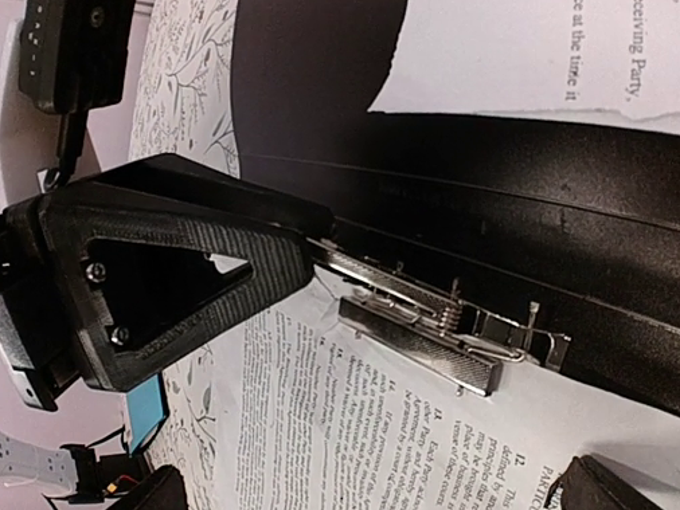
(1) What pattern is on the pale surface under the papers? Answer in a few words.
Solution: Leafy branch pattern
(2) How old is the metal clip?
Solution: Can't tell from the photo.
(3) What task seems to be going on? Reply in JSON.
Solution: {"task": "handling the metal clip of a black binder or folder with printed papers"}
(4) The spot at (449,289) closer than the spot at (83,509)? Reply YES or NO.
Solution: YES
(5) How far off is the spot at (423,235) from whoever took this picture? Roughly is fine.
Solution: 5 inches, roughly.
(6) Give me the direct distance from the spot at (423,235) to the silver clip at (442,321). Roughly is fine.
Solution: Roughly 1 inch.
